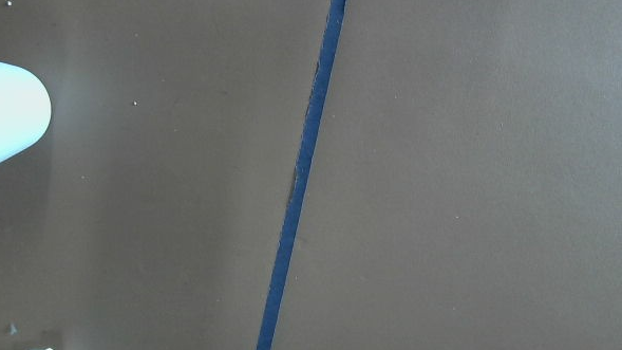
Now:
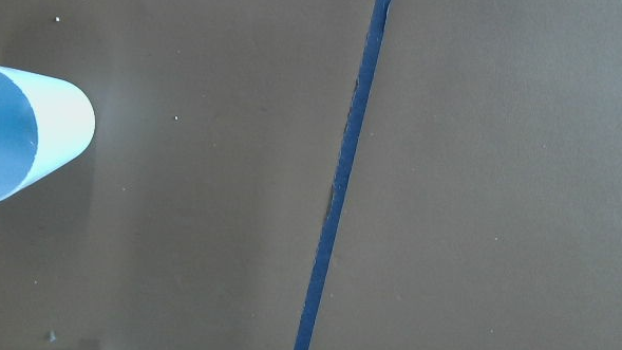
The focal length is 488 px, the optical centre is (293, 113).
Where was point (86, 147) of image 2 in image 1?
[42, 134]
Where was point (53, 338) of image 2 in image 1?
[13, 331]
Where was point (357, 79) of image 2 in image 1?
[318, 62]
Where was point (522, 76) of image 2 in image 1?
[480, 56]
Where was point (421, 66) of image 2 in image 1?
[382, 47]
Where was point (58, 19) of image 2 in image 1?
[10, 3]
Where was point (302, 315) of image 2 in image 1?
[267, 299]
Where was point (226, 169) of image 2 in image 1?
[188, 154]
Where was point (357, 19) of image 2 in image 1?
[317, 1]
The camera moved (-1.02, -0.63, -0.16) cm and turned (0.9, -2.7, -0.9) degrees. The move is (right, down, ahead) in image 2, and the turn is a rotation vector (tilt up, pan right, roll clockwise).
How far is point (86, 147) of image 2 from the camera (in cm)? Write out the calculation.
Same point in image 1: (42, 134)
Lens distortion: small
With the camera's turn undone = (42, 134) rotated by (-0.9, 2.7, 0.9) degrees = (70, 137)
Disparity in x = 70 − 86 = -16 px
Pixels from centre = 70 − 293 = -223 px
Depth = (focal length × move right − pixels from centre × move ahead) / disparity = (488 × (-1.02) − (-223) × (-0.16)) / (-16) = (-497.76 − 35.68) / (-16) = -533.44 / (-16) = 33.3 cm
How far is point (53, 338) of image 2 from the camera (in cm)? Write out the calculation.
Same point in image 1: (13, 331)
Lens distortion: small
With the camera's turn undone = (13, 331) rotated by (-0.9, 2.7, 0.9) degrees = (38, 330)
Disparity in x = 38 − 53 = -15 px
Pixels from centre = 38 − 293 = -255 px
Depth = (focal length × move right − pixels from centre × move ahead) / disparity = (488 × (-1.02) − (-255) × (-0.16)) / (-15) = (-497.76 − 40.8) / (-15) = -538.56 / (-15) = 35.9 cm
